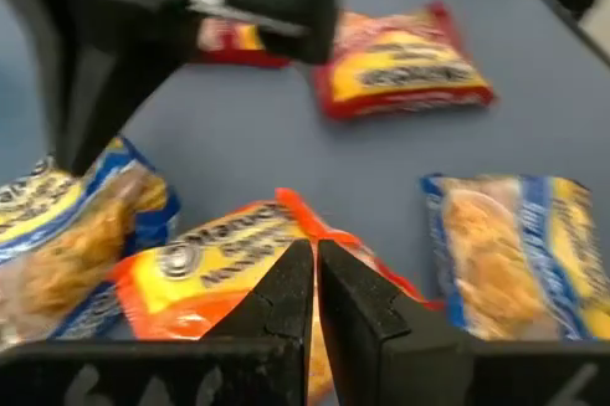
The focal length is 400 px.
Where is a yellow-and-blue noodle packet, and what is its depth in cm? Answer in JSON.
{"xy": [14, 263], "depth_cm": 20.4}
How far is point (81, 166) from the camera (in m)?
0.18
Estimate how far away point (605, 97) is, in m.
0.34
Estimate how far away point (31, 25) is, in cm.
16.4
